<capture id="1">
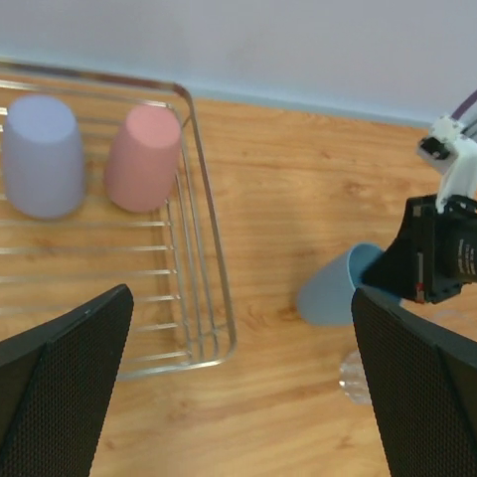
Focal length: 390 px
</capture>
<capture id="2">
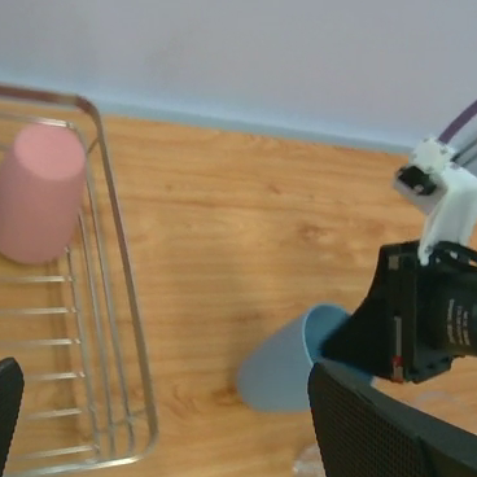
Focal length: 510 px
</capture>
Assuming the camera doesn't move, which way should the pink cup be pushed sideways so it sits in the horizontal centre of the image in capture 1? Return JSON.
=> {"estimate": "right"}
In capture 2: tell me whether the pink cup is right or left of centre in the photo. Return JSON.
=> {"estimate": "left"}
